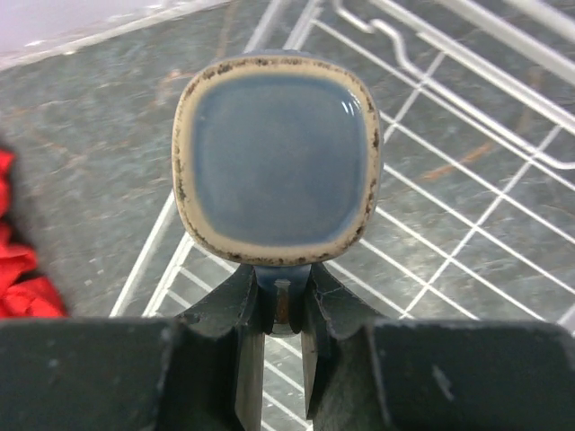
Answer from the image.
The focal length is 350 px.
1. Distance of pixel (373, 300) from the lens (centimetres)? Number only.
30.7
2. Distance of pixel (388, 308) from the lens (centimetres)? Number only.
30.6
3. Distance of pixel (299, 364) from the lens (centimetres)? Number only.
33.5
